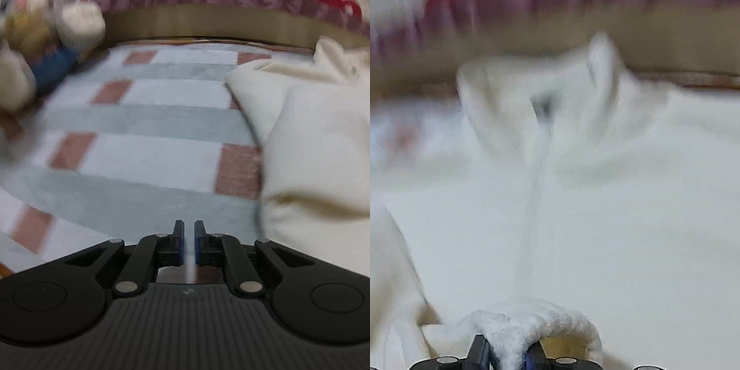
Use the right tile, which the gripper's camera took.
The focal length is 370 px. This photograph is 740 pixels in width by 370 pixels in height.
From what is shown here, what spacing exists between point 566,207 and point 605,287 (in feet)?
0.26

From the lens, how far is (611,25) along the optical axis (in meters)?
0.36

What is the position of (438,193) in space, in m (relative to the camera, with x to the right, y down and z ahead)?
(-0.114, 0.006, 0.362)

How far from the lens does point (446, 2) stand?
1.279ft

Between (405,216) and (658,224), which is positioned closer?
(658,224)

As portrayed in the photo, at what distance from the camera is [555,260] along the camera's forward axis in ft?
0.90

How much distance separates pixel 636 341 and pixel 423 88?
0.48 meters

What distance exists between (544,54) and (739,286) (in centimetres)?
32.1

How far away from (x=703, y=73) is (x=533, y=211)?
0.764 feet

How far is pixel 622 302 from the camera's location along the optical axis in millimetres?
239

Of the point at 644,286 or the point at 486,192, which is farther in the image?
the point at 486,192

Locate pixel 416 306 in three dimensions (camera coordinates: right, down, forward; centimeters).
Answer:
(-11.0, 9.5, 27.5)

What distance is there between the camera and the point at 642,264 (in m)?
0.25

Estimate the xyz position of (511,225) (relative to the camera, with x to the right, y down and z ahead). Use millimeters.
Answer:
(-35, 33, 309)

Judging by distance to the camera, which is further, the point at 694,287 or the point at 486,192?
the point at 486,192

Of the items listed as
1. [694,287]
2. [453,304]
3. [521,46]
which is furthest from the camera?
[521,46]

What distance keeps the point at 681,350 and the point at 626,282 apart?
6.1 cm

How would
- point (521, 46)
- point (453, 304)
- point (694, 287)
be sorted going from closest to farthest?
1. point (694, 287)
2. point (453, 304)
3. point (521, 46)

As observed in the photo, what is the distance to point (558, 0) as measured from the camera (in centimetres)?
35.3

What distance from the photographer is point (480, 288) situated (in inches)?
10.88

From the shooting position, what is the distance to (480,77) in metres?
0.40

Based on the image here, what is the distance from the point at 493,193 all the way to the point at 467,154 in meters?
0.06

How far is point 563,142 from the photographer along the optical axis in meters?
0.34
